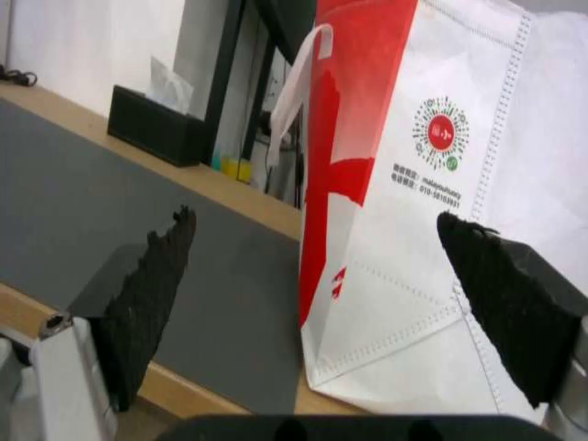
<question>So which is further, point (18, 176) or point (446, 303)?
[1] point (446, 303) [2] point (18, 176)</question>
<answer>2</answer>
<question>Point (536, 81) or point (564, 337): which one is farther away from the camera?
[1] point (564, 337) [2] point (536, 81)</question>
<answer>2</answer>
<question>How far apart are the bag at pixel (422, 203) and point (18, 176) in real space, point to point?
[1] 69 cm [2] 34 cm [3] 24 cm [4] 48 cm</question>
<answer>4</answer>
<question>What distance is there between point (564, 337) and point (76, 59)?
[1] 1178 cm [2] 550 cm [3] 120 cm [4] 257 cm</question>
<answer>3</answer>
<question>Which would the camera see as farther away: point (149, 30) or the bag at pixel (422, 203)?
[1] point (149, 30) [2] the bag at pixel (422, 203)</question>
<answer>1</answer>
